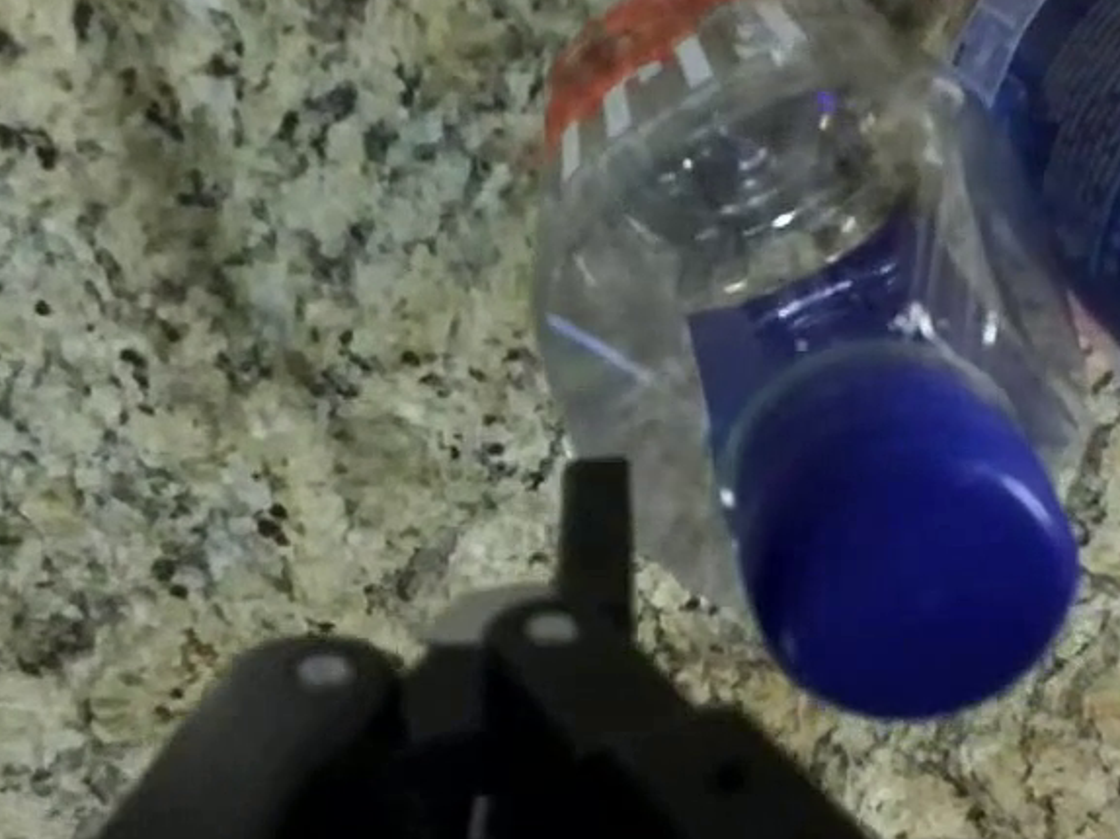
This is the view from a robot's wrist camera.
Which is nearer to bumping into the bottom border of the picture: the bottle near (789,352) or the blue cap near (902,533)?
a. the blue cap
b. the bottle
a
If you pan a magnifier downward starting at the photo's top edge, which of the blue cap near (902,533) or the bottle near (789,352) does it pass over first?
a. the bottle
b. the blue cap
a
